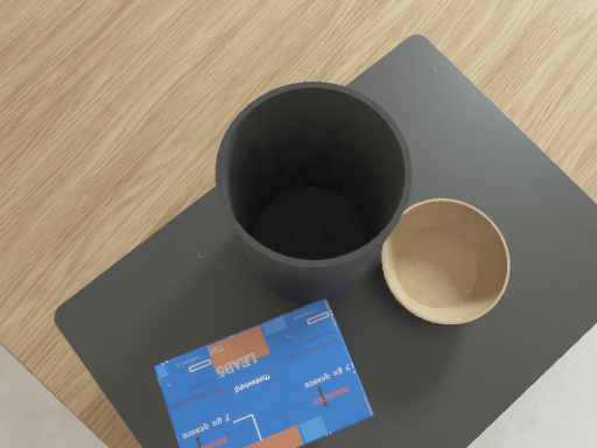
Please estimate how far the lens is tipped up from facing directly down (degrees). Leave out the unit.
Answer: 15
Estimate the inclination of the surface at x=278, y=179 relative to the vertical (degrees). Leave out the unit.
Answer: 0
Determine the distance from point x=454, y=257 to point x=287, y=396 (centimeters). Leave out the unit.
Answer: 21.4
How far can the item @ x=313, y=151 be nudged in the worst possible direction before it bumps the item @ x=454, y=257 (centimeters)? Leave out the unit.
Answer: 0.5
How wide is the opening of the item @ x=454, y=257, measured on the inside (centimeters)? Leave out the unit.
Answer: 9.0
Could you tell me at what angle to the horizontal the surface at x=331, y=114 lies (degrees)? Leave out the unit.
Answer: 90
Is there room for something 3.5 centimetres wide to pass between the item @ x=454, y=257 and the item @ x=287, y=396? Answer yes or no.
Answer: Yes.
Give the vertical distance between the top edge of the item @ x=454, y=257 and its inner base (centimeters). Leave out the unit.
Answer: 2.9
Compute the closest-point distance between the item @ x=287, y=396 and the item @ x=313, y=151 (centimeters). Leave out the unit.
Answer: 1.3
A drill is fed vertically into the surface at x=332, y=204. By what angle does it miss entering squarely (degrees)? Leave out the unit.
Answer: 0
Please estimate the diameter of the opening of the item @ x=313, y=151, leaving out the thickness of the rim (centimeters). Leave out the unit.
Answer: 9.4
